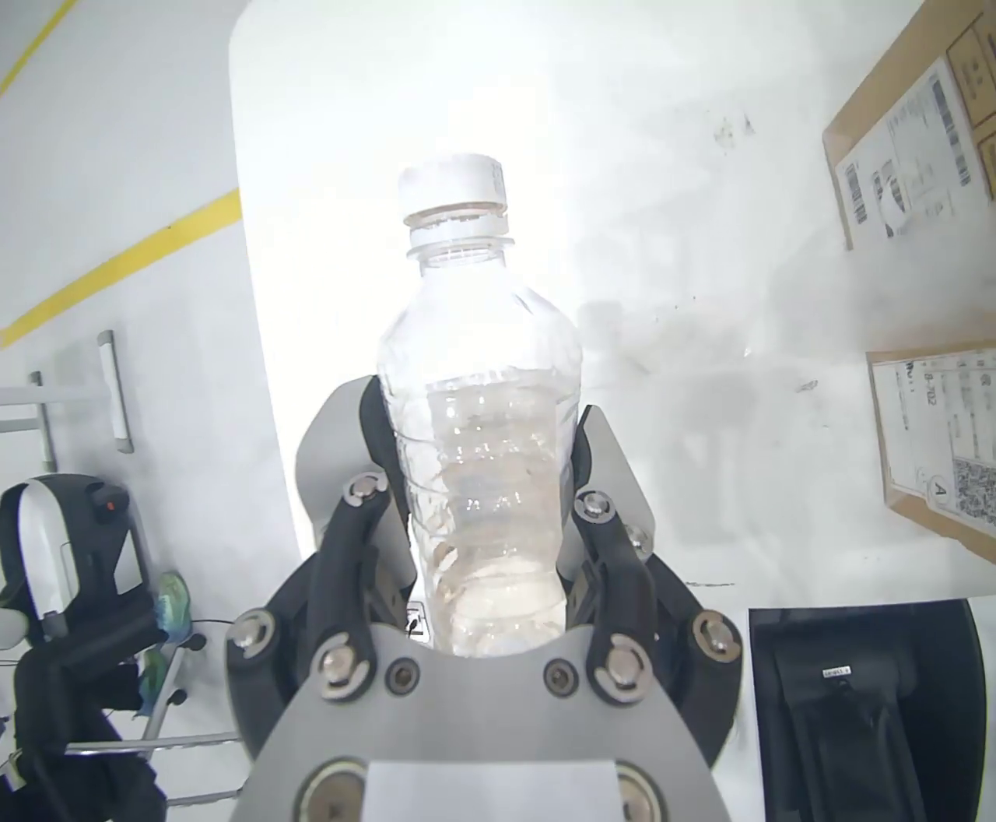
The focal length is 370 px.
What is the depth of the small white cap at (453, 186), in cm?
10.2
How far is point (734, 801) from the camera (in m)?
0.506
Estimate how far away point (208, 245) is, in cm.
116.5
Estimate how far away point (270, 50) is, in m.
0.318
